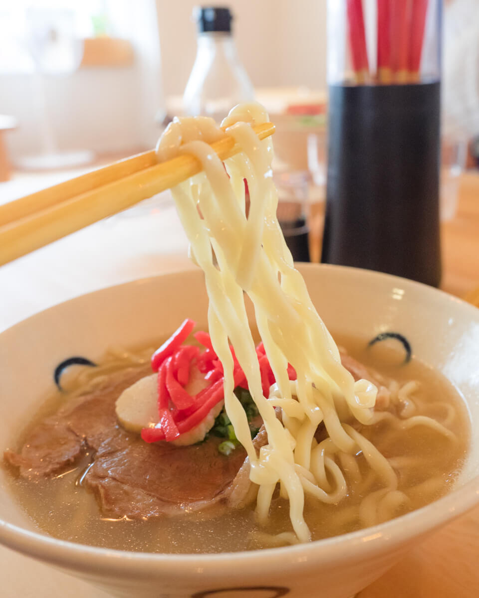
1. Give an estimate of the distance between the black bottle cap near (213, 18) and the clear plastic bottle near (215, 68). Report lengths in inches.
2.1
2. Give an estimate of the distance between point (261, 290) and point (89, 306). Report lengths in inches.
4.8
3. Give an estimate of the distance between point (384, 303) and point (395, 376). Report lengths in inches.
1.5
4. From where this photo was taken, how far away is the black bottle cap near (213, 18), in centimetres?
68.7
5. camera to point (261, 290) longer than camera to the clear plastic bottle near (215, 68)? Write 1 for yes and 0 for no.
0
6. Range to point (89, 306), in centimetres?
44.1
